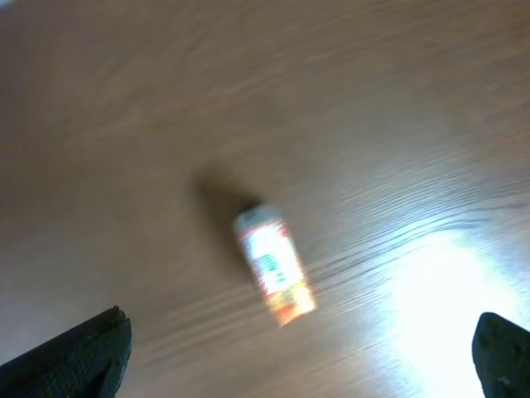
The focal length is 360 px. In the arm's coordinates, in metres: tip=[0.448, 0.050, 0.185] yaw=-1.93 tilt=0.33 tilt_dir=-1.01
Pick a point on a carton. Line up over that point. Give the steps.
Carton: at (272, 269)
Where the gripper would land: (252, 201)
Gap right in the picture: about 0.009 m
Gap up in the picture: about -0.034 m
Picture right, in the arm's axes = (cos(yaw), sin(yaw)) = (cos(-1.93), sin(-1.93)) = (-0.352, -0.936)
Picture up, in the arm's axes = (-sin(yaw), cos(yaw)) = (0.936, -0.352)
Move = gap right * picture right + gap up * picture up = 0.009 * (-0.352, -0.936) + (-0.034) * (0.936, -0.352) = (-0.035, 0.004) m
New position = tip + move = (0.448, 0.050) + (-0.035, 0.004) = (0.413, 0.054) m
Length of the move = sqrt((-0.035)^2 + 0.004^2) = 0.035 m
Already lined up (within 0.02 m)? 0.035 >= 0.02, so no
